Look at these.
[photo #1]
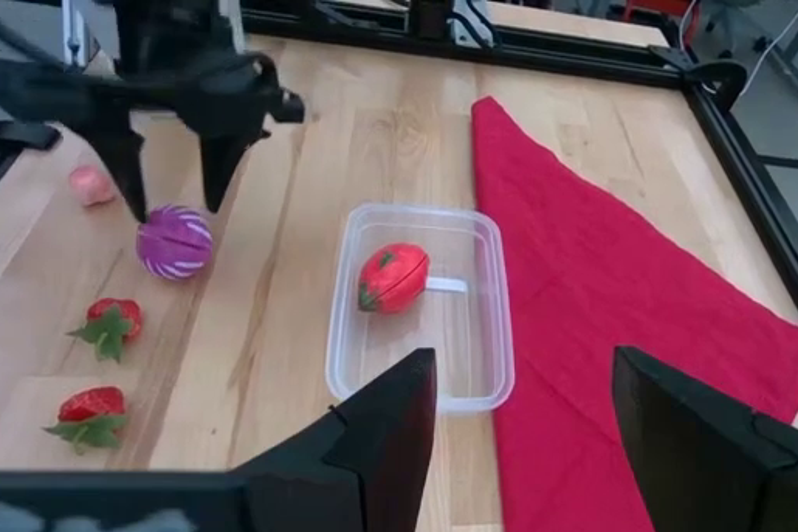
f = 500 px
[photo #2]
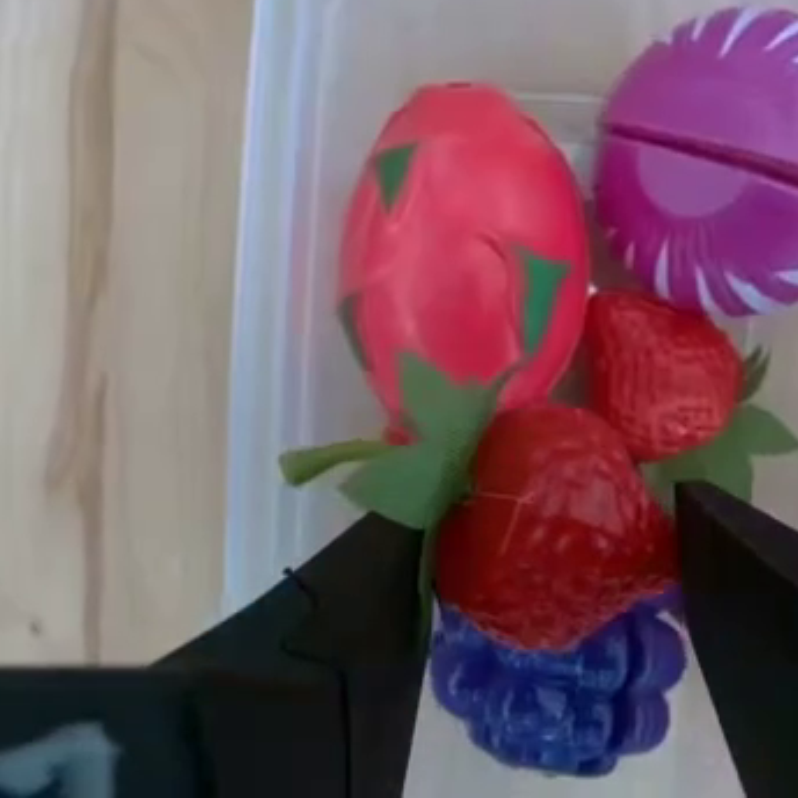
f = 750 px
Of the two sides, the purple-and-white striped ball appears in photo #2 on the right.
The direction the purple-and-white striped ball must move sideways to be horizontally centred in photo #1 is right.
